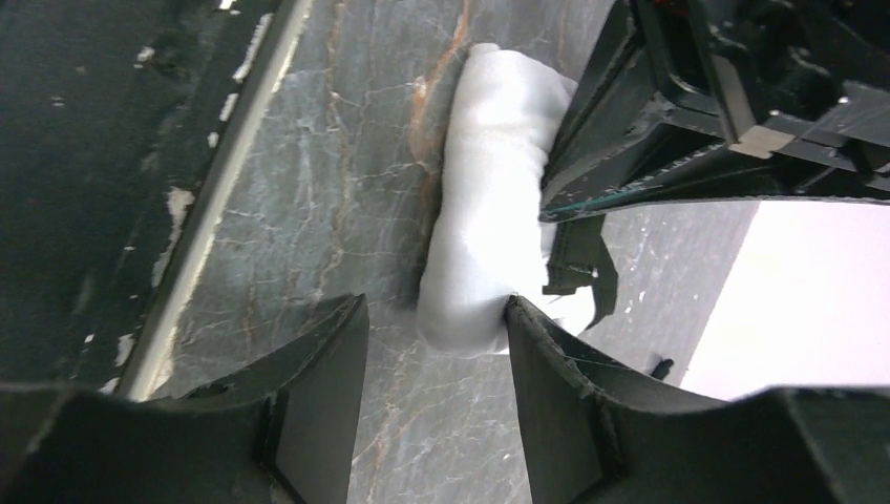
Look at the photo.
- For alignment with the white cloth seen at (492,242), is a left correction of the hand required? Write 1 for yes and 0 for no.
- 0
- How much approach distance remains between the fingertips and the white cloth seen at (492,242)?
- Roughly 0.016 metres.
